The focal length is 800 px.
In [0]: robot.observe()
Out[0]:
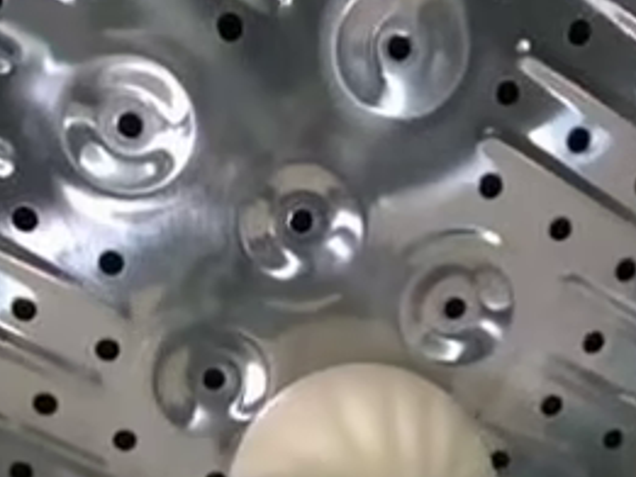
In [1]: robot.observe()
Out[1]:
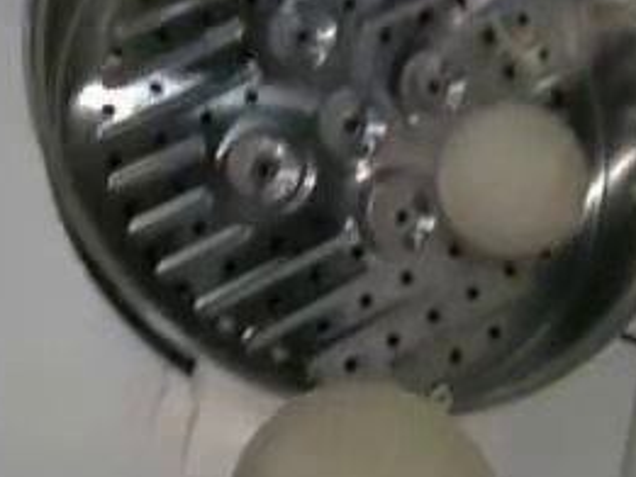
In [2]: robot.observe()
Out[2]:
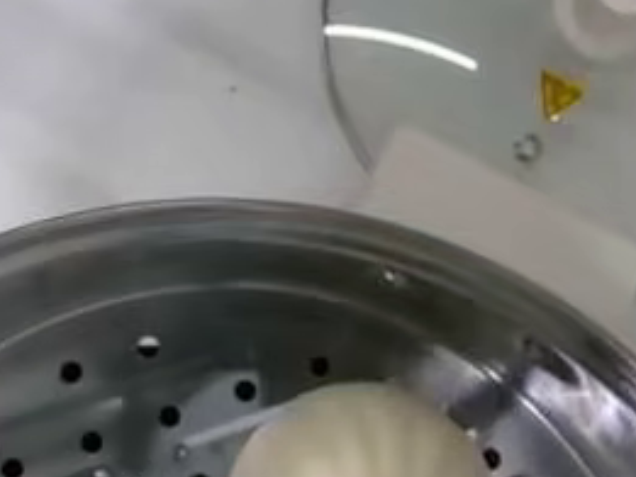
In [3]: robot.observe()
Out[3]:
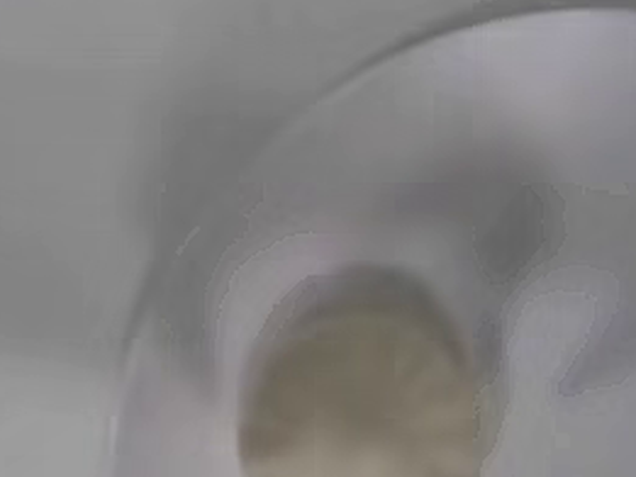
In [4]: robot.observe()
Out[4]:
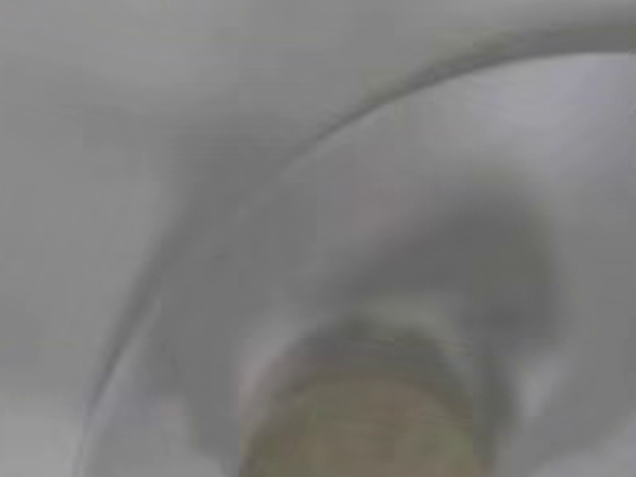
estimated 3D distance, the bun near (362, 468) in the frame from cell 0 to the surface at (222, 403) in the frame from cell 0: 47 mm
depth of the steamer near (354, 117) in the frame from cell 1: 411 mm
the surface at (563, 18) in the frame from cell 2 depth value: 422 mm
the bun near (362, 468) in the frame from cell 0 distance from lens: 236 mm
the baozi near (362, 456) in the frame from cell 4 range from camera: 215 mm
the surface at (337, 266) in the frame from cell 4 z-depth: 228 mm
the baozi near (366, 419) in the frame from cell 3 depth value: 263 mm
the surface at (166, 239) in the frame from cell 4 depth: 248 mm
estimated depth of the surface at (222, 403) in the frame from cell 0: 228 mm
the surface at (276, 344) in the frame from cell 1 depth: 377 mm
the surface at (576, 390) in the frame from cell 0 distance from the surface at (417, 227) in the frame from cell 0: 71 mm
